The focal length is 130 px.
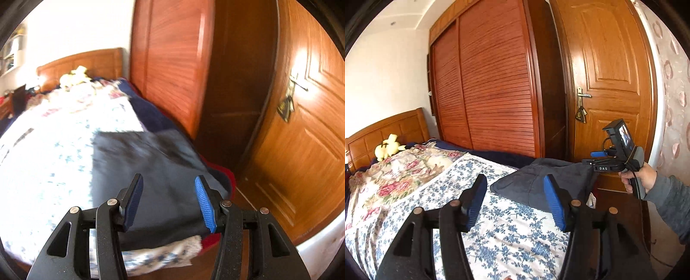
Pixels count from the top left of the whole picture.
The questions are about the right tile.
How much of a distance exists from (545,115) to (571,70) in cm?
62.9

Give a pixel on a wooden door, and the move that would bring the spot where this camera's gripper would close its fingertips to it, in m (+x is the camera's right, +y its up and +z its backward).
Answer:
[610, 86], offset (0.785, 0.507, -0.692)

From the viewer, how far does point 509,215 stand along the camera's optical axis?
45.8 centimetres

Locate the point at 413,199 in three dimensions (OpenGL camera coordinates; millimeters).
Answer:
(-586, -323, -535)

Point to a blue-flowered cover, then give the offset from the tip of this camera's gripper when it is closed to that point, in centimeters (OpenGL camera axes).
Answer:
(448, 194), offset (-35.5, -23.4, -46.3)

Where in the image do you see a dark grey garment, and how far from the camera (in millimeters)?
(519, 186), 483 millimeters

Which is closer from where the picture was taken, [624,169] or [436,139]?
[624,169]

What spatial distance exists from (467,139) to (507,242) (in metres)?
1.03

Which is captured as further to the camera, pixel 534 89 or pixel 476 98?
pixel 476 98

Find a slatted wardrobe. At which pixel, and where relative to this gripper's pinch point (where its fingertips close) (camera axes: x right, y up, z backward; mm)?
(496, 97), offset (-133, 337, -701)

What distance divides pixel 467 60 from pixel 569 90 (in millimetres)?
897

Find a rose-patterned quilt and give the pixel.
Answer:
[399, 172]

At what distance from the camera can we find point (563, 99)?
102.1 centimetres

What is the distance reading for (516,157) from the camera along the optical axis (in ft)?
2.58

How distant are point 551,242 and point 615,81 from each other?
3.898 feet

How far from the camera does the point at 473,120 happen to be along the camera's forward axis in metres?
1.05

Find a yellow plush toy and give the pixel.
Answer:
(388, 147)

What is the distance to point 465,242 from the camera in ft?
1.12

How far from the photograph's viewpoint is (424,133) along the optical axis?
1.58 metres

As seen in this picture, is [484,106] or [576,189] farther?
[484,106]

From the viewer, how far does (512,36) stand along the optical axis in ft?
1.97

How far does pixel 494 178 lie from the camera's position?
0.67 meters

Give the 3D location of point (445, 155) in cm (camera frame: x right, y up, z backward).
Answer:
(-56.4, -9.6, -93.8)
